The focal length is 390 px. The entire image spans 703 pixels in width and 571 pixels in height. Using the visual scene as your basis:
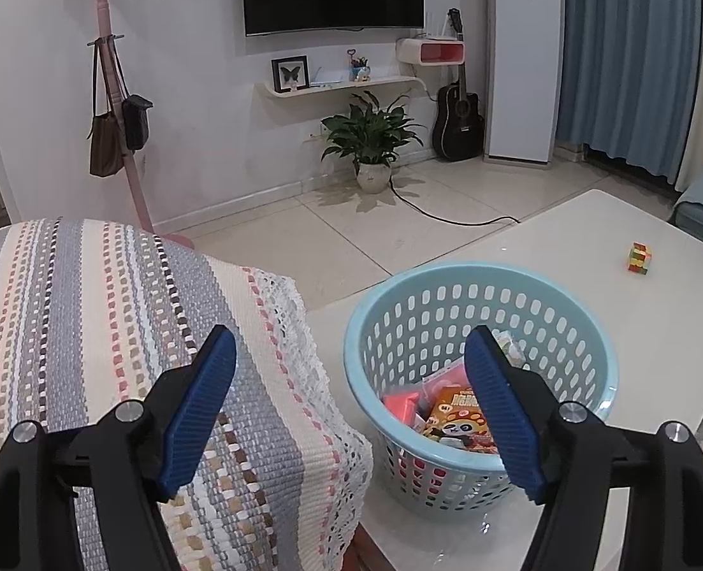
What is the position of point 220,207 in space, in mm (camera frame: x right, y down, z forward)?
(-676, -392, 1919)

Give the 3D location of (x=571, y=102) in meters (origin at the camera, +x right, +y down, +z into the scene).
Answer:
(1.524, -1.211, 2.173)

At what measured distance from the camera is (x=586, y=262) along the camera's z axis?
0.840 metres

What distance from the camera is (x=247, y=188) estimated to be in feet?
6.417

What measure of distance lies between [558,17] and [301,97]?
164.9cm

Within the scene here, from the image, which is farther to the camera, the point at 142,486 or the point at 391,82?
the point at 391,82

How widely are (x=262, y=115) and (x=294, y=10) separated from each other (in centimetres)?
55.2

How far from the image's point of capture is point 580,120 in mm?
2184

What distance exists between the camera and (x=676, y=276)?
29.77 inches

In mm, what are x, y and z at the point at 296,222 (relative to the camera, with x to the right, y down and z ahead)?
(-266, -301, 1871)

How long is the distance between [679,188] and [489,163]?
4.350 ft

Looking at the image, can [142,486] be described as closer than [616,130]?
Yes

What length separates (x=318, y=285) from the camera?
1489 millimetres

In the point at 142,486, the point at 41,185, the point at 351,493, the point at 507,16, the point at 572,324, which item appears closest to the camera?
the point at 142,486

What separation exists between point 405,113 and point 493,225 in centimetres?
92.8

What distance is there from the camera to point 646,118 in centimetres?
175.5

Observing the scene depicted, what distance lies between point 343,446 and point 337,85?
6.238ft

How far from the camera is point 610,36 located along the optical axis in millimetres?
1699

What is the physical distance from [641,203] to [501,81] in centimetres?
118.0

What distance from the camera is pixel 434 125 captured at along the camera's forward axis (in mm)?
2363

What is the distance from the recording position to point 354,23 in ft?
5.517

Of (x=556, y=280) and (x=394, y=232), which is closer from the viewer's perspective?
(x=556, y=280)

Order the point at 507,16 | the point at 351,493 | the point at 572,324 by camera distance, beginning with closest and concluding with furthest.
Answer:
the point at 351,493 → the point at 572,324 → the point at 507,16
